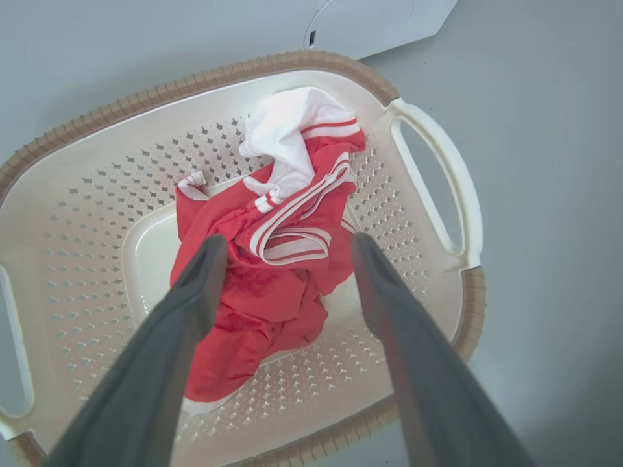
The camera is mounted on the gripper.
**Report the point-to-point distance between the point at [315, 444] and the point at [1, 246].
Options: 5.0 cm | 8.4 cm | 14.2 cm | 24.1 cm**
24.1 cm

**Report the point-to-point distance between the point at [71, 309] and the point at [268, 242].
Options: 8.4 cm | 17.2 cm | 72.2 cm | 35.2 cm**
17.2 cm

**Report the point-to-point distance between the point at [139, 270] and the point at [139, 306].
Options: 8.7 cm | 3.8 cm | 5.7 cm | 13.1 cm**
3.8 cm

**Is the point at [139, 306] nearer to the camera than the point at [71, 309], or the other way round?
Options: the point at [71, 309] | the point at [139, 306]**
the point at [71, 309]

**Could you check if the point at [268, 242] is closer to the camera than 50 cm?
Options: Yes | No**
Yes

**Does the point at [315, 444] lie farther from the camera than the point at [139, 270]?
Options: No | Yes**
No

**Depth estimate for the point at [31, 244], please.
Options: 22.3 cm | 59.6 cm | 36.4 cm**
22.3 cm

